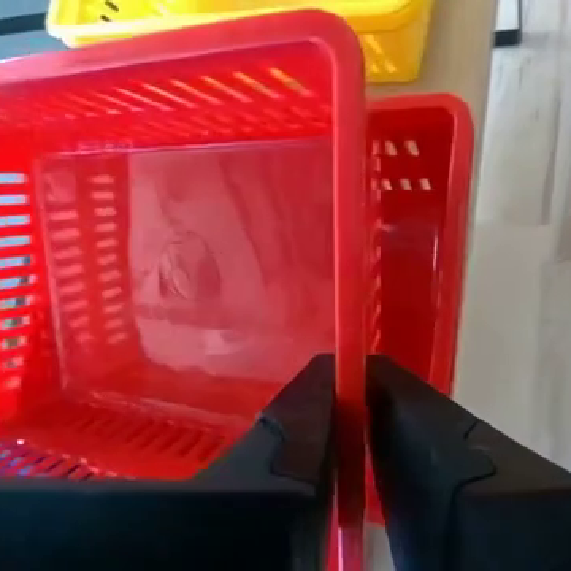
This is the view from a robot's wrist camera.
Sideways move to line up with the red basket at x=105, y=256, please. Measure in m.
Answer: left by 0.094 metres
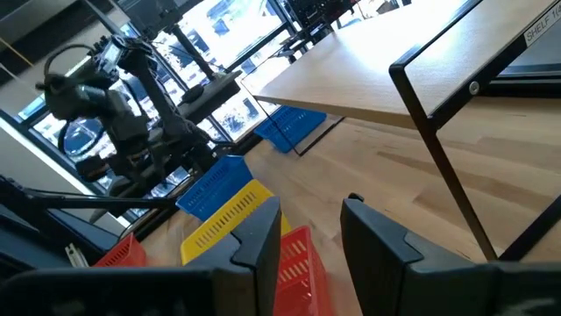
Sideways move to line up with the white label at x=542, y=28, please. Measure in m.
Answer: right by 0.139 metres
